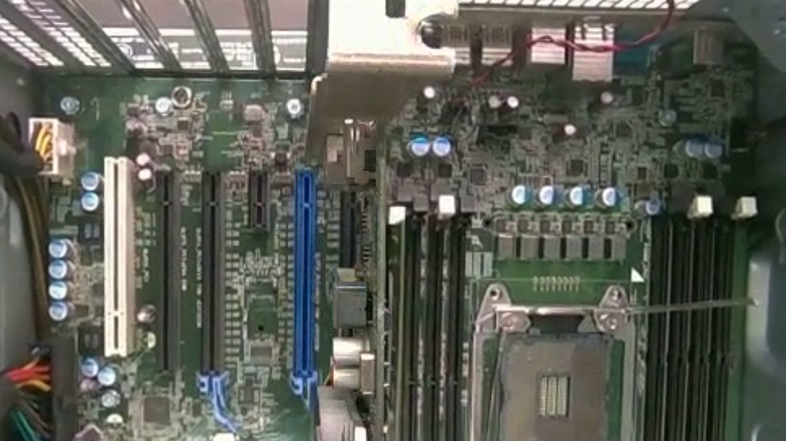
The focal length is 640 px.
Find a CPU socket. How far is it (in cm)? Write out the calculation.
Pixel: (552, 392)
Opposite edges: (471, 392), (633, 392)
Apparent size = 633 − 471 = 162 px
True size ≈ 7.7 cm
Distance from the camera = focal length × true size / apparent size = 640 × 7.7 / 162 = 30.4 cm
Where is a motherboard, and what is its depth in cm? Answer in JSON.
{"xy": [246, 358], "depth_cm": 29.2}
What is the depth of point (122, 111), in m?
0.29
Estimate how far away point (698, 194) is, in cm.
29.1
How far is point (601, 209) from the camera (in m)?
0.29
